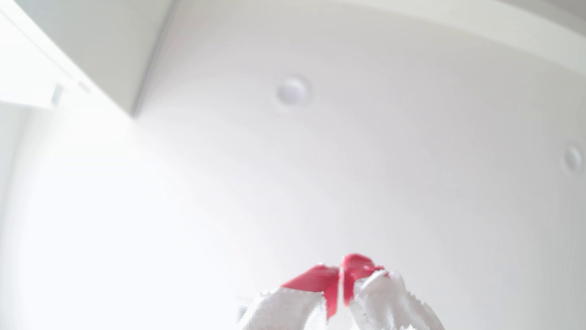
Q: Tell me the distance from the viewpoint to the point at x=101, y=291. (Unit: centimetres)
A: about 66 centimetres
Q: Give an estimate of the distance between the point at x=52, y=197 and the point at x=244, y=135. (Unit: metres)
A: about 0.38 metres
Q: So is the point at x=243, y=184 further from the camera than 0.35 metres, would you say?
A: yep
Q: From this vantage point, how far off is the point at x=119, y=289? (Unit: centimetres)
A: about 66 centimetres
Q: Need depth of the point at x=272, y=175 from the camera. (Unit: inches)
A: about 27 inches
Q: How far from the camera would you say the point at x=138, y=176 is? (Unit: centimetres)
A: about 69 centimetres
